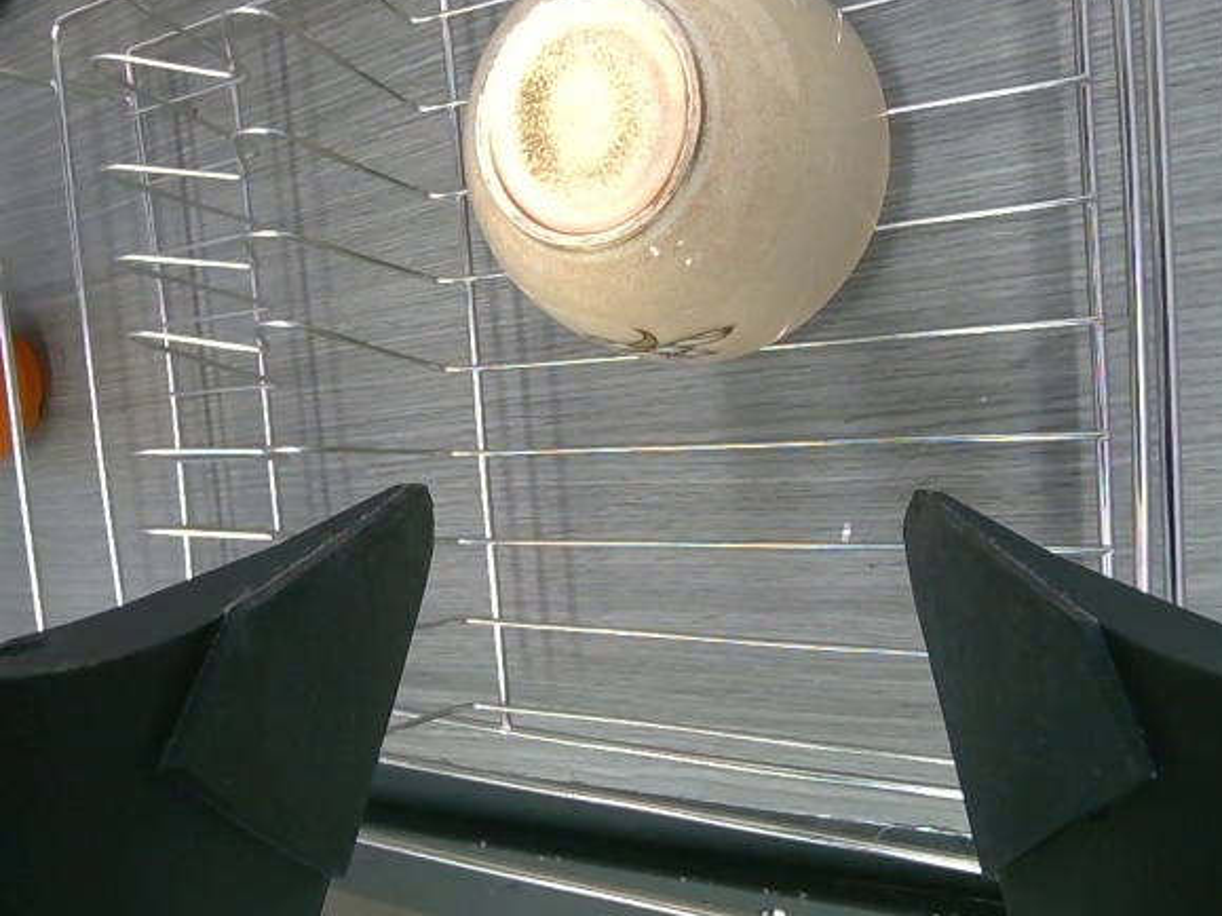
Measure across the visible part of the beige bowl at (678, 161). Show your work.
Actual span ≈ 10.5 cm
Opposite edges: (467, 147), (887, 147)
Apparent span = 887 - 467 = 420 px
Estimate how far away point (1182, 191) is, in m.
0.22
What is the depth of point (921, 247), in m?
0.25
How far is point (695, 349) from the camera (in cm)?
21.6
